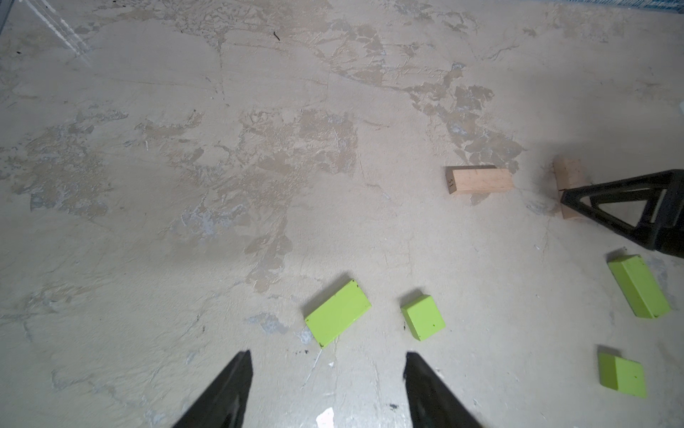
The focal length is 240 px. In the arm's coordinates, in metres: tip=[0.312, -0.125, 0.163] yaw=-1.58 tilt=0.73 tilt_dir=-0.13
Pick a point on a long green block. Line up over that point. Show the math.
Long green block: pixel (338, 313)
Spot straight below the gripper: (310, 302)
Offset right in the image ≈ 0.025 m
Offset up in the image ≈ -0.008 m
Image right, in the arm's axes = (cos(yaw), sin(yaw)) = (cos(-1.58), sin(-1.58)) = (-0.009, -1.000)
Image up, in the arm's axes = (-sin(yaw), cos(yaw)) = (1.000, -0.009)
Move = offset right × image right + offset up × image up = 0.025 × (-0.009, -1.000) + (-0.008) × (1.000, -0.009) = (-0.008, -0.025) m
Goal = tip + move = (0.312, -0.125) + (-0.008, -0.025) = (0.304, -0.150) m
Distance to move = √((-0.008)² + (-0.025)²) = 0.026 m
Already lined up (within 0.02 m)? 0.026 ≥ 0.02, so no
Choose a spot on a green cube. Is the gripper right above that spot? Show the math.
Green cube: pixel (423, 317)
Spot straight below the gripper: (310, 302)
Offset right in the image ≈ 0.110 m
Offset up in the image ≈ -0.014 m
Image right, in the arm's axes = (cos(yaw), sin(yaw)) = (cos(-1.58), sin(-1.58)) = (-0.009, -1.000)
Image up, in the arm's axes = (-sin(yaw), cos(yaw)) = (1.000, -0.009)
Move = offset right × image right + offset up × image up = 0.110 × (-0.009, -1.000) + (-0.014) × (1.000, -0.009) = (-0.015, -0.110) m
Goal = tip + move = (0.312, -0.125) + (-0.015, -0.110) = (0.297, -0.235) m
Distance to move = √((-0.015)² + (-0.110)²) = 0.111 m
Lined up (within 0.02 m)? 0.111 ≥ 0.02, so no
